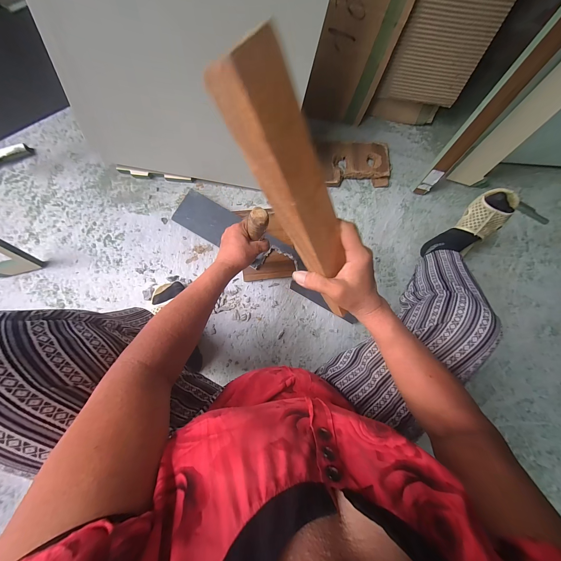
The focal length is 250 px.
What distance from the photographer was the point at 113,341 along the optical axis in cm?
29.3

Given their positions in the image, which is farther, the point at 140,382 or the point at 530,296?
the point at 530,296

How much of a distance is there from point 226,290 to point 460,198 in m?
0.746

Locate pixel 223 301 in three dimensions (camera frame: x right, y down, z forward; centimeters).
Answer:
(-14.6, 5.3, 63.4)

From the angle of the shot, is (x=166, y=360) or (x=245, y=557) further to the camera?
(x=166, y=360)

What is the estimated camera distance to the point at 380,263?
69.8cm

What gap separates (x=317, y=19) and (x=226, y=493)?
62.2 cm

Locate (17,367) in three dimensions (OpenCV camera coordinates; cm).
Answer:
(-23.5, 7.8, 22.0)

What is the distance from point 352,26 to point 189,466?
0.820 metres

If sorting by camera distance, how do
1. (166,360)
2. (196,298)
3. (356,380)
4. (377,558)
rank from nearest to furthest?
(377,558), (166,360), (196,298), (356,380)

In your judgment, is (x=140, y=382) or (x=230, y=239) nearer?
(x=140, y=382)

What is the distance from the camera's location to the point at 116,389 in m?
0.219

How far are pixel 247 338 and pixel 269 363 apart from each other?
0.085 meters

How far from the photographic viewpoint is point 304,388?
1.117 ft

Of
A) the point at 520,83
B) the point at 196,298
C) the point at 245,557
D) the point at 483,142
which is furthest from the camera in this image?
the point at 483,142

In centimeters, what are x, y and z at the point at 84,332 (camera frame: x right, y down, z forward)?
(-21.7, 5.8, 27.3)

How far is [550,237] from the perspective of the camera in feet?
2.572

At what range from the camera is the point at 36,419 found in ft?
0.739

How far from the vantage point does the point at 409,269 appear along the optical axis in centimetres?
71.2

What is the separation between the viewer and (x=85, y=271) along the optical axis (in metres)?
0.604

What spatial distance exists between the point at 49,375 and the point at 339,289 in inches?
11.96

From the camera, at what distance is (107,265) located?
2.011 ft

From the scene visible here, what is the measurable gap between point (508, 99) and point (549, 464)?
0.978 m
